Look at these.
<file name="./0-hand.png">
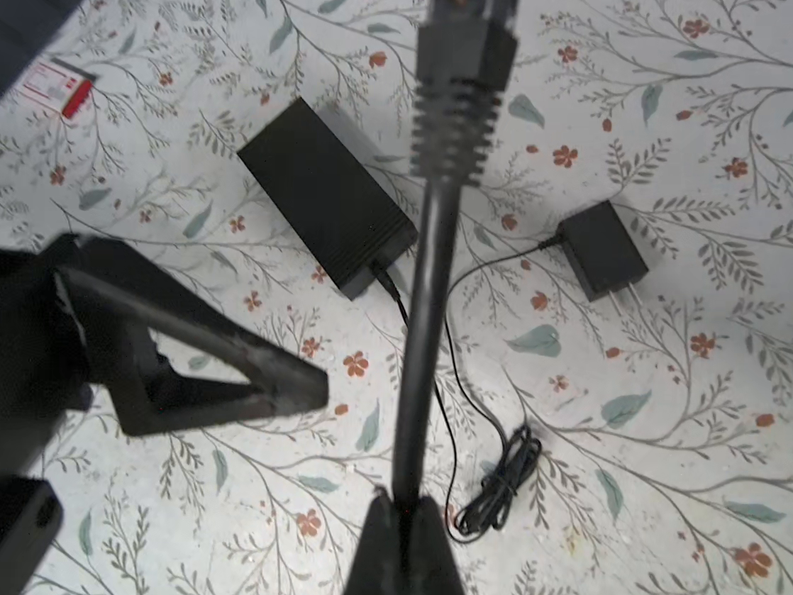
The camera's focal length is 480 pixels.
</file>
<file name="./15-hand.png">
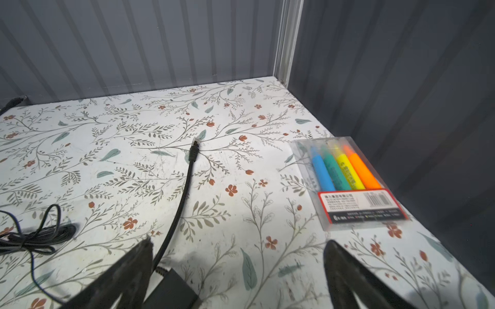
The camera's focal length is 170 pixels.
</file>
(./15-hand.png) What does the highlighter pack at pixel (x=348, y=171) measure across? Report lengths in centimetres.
9.8
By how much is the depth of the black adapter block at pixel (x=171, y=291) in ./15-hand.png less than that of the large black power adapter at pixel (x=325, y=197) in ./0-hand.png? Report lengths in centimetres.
19.6
